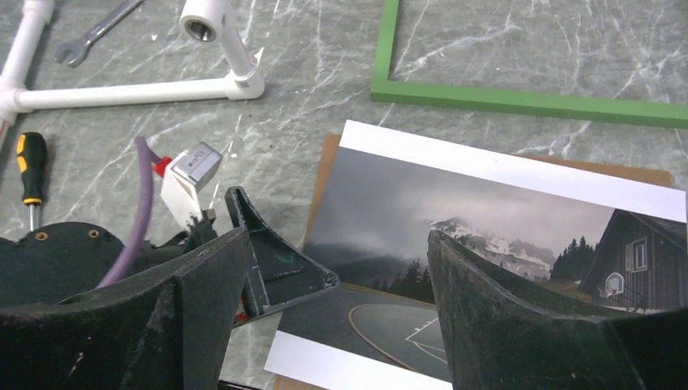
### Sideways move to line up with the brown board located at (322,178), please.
About 3.0 centimeters to the left.

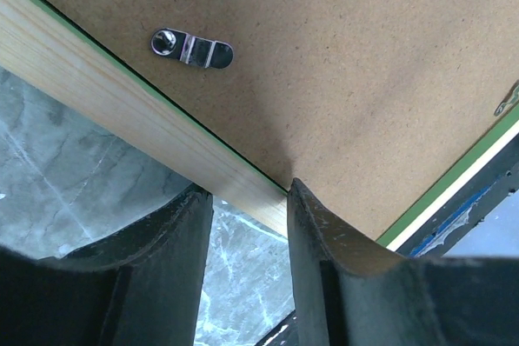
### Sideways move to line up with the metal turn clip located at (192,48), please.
About 1.5 centimeters to the left.

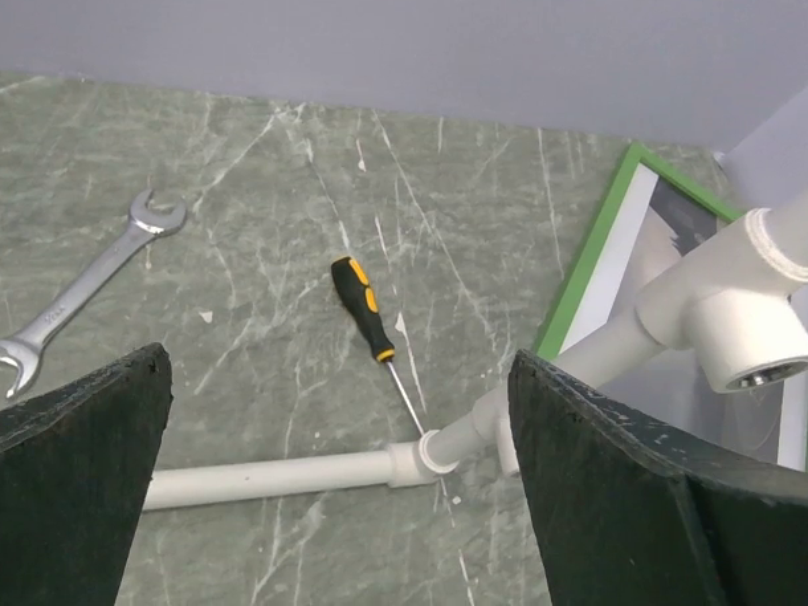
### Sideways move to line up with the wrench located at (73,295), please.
About 22.6 centimeters to the left.

